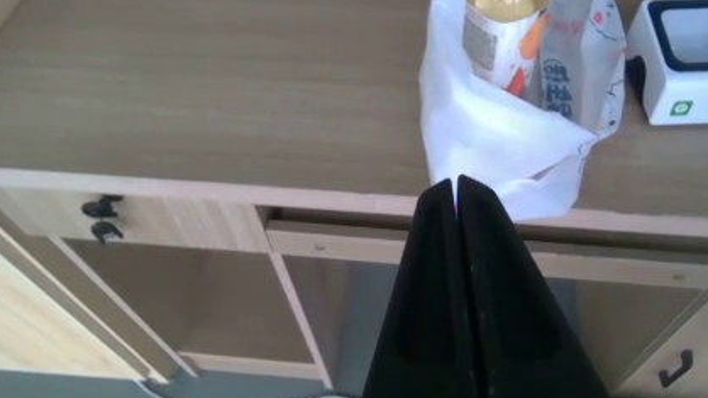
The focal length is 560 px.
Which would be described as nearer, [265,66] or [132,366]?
[265,66]

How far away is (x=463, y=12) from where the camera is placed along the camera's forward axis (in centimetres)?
41.2

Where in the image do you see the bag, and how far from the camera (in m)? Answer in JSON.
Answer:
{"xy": [510, 144], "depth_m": 0.409}

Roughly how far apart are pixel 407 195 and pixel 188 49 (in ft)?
1.014

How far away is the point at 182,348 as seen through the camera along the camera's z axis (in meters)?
1.085

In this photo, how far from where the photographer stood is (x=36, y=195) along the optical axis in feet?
1.991

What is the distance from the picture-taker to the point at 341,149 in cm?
53.0

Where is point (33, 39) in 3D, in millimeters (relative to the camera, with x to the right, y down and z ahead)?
(-358, -178, 656)

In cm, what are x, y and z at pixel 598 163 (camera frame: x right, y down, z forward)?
(22.7, -3.3, 49.9)

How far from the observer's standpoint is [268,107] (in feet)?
1.867

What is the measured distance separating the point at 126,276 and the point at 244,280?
0.315m

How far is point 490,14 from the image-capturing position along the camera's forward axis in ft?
1.440

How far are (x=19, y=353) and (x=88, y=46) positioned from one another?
0.653 metres

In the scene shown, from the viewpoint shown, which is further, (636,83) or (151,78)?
(151,78)

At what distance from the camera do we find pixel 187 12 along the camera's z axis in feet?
2.202

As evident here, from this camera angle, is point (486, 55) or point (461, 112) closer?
point (461, 112)

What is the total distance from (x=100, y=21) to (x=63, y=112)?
147 mm

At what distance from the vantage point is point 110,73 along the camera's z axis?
61.4 cm
